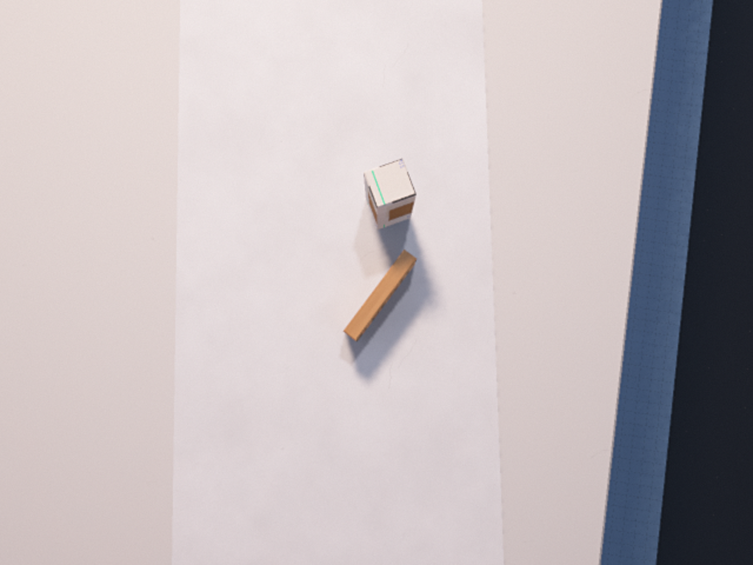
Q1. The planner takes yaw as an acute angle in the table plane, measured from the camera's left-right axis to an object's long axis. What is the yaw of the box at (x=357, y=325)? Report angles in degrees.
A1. Around 53°

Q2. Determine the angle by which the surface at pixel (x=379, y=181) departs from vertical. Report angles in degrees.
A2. Around 90°

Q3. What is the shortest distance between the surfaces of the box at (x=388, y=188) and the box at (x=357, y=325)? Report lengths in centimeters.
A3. Around 2 cm

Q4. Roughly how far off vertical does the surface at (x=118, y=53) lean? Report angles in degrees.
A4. Around 90°

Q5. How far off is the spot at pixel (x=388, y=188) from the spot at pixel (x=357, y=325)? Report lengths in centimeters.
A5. Around 9 cm

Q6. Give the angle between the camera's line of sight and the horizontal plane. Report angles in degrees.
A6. Around 84°

